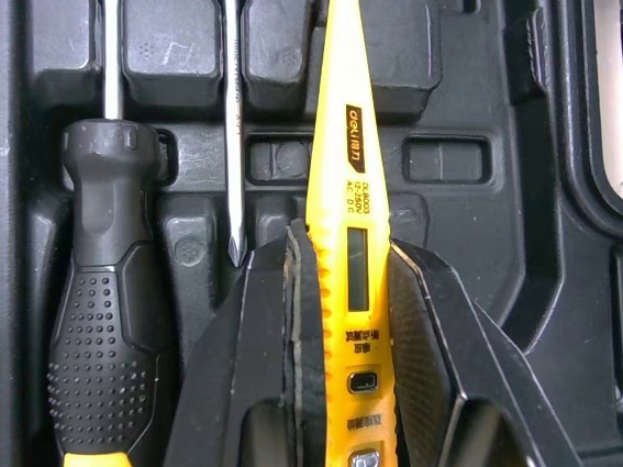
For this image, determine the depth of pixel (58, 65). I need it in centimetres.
Depth: 8.6 cm.
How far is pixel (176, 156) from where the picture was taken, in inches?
I'd say 3.9 in.
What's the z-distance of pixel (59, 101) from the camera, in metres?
0.089 m, roughly.
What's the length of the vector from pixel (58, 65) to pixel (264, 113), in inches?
They're about 1.7 in apart.
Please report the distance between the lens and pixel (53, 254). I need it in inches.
Pixel (53, 254) sits about 3.4 in away.
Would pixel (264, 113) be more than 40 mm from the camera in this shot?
Yes
